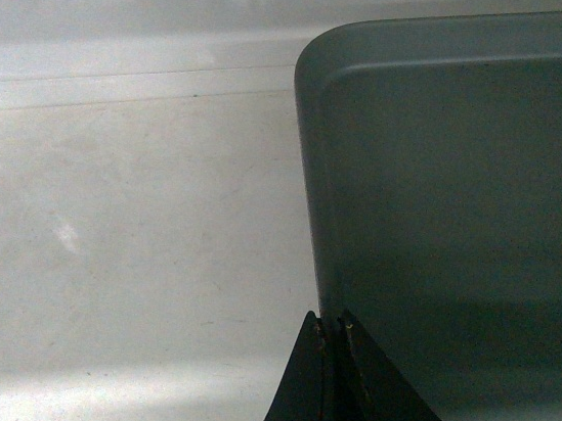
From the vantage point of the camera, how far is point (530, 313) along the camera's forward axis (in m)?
0.11

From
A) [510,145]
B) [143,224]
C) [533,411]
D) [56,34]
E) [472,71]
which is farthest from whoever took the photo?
[56,34]

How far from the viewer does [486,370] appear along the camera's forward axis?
0.10 metres

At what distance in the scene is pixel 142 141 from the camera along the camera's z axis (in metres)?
0.30

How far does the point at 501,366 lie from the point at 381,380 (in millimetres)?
48

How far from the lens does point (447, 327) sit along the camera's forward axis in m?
0.11

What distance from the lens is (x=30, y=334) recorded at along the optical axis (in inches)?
8.06

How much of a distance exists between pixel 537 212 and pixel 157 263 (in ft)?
0.60

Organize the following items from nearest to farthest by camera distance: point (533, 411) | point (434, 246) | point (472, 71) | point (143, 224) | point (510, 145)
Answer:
point (533, 411) → point (434, 246) → point (510, 145) → point (472, 71) → point (143, 224)

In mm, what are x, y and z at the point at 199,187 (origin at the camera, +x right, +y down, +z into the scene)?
(-53, -15, 266)

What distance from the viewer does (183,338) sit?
0.20 meters

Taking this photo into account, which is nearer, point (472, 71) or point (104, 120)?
point (472, 71)

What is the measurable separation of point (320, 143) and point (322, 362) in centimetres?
9.1

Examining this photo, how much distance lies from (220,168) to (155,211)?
5.2 centimetres

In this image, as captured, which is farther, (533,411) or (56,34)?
(56,34)

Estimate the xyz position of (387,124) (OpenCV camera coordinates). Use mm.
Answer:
(40, -33, 156)

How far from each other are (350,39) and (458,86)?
1.87 inches

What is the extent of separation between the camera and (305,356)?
0.08 m

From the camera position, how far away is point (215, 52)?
30.3 centimetres

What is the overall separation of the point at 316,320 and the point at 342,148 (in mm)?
78

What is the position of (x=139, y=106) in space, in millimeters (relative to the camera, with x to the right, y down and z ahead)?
(-109, -80, 325)

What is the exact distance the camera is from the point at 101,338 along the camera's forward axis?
20.1 centimetres

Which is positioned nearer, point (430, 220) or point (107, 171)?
point (430, 220)
